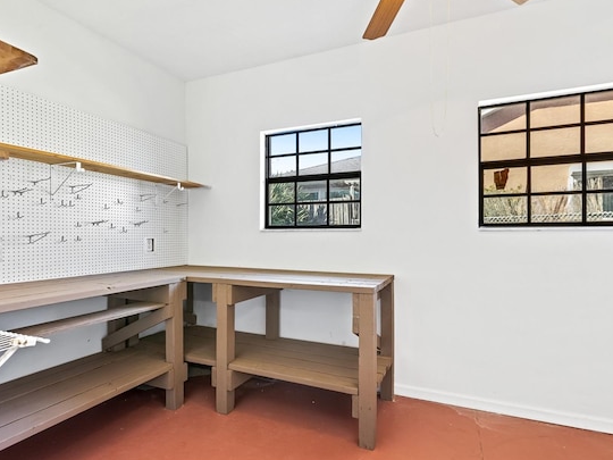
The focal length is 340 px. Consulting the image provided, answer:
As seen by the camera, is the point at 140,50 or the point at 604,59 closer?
the point at 604,59

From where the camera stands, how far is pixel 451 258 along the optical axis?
240cm

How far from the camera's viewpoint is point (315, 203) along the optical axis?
302 cm

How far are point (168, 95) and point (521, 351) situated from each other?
3.56 meters

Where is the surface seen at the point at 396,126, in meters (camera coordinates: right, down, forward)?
(0.68, -0.78, 2.56)

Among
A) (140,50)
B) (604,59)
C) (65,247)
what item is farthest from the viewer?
(140,50)

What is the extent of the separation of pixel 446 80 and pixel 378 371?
2.08m

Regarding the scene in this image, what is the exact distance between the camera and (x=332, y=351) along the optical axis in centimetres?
259

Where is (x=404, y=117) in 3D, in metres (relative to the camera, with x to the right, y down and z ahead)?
(0.74, -0.84, 2.53)

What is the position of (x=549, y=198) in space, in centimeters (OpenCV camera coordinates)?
(167, -22, 228)

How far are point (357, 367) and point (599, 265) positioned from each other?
1.66 m

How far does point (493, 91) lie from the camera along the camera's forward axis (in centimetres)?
231

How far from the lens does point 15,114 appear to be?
7.11 feet

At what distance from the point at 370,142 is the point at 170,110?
1.93m

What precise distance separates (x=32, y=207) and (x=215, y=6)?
5.78 ft

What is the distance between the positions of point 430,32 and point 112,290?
2.72m

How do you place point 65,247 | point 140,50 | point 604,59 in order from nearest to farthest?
point 604,59 < point 65,247 < point 140,50

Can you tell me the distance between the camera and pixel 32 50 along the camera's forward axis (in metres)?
2.28

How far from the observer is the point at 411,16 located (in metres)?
2.35

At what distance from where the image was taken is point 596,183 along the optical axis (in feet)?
7.12

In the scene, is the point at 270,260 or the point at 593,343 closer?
the point at 593,343

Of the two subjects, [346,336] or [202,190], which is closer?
[346,336]

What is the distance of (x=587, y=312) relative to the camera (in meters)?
2.07
